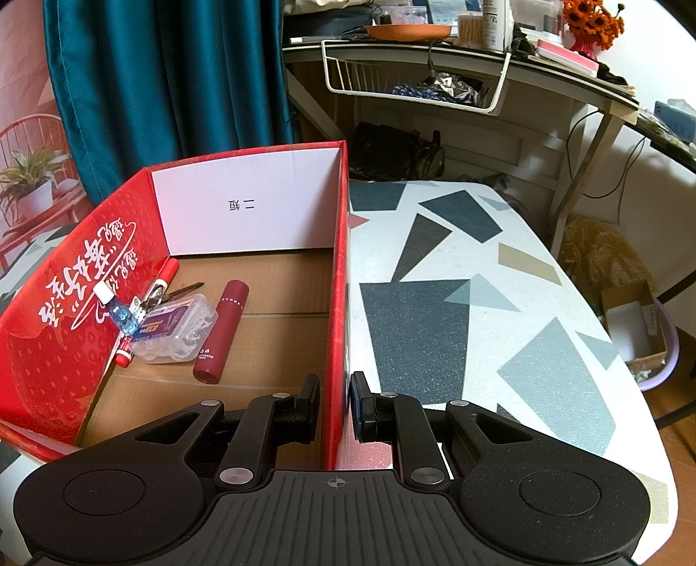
Please report the distance between the lens and the patterned table at (x=457, y=314). A rough figure will do. 30 cm
Please report the distance between the lens and the teal curtain at (x=174, y=87). A rough figure will do. 43 cm
Please report the distance between the lens and the dark red tube at (x=222, y=331). A rough figure will do. 26 cm
Please report the distance between the lens and the red pen at (x=168, y=272). A rough figure will do. 34 cm
Please report the distance between the lens and the small blue bottle at (x=118, y=311). A rough figure will do. 25 cm
Please report the distance between the lens and the spot at pixel (x=255, y=72). A rough figure will do. 50 cm
